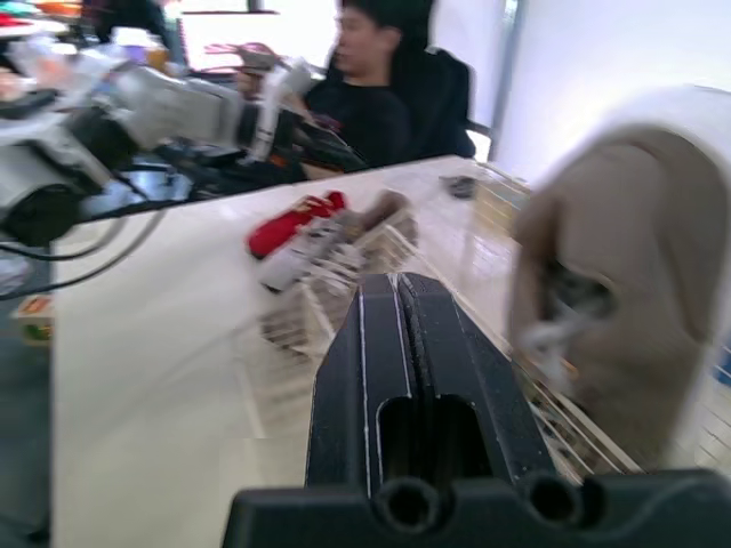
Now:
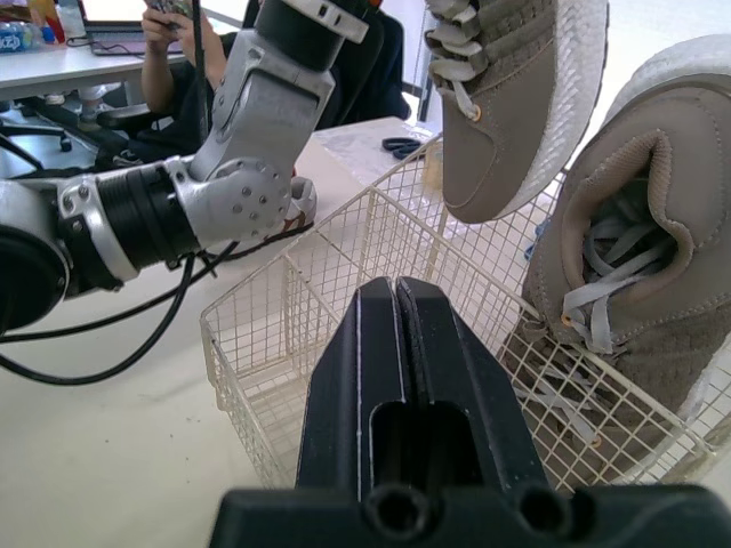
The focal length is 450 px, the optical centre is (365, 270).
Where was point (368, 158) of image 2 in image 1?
[426, 196]
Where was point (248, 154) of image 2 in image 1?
moved
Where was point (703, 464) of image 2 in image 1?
hidden
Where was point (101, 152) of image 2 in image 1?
[194, 186]
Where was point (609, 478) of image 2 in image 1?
hidden
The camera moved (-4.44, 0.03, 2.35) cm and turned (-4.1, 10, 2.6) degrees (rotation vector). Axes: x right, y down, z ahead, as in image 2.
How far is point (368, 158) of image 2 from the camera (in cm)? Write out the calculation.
In image 1: (426, 196)
Lens distortion: small
Corrected for the turn = (426, 196) rotated by (4.1, -10, -2.6) degrees = (343, 162)
Disparity in x = 343 − 368 = -25 px
Pixels from centre = 343 − 365 = -22 px
Depth = (focal length × move right − pixels from centre × move ahead) / disparity = (450 × (-4.44) − (-22) × 2.35) / (-25) = (-1998 − (-51.7)) / (-25) = -1946.3 / (-25) = 77.9 cm
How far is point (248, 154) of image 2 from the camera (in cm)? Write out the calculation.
In image 1: it moved, so can't triangulate
Depth ≈ 24.9 cm
